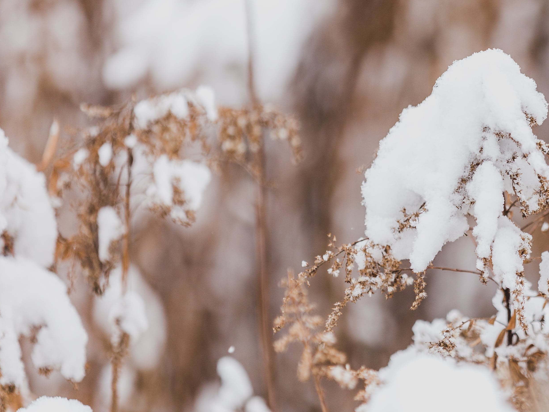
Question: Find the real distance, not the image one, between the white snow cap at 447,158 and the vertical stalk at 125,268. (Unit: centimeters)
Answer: about 26.4cm

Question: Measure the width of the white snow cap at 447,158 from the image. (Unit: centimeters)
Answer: about 6.9cm

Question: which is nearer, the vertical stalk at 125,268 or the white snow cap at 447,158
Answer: the white snow cap

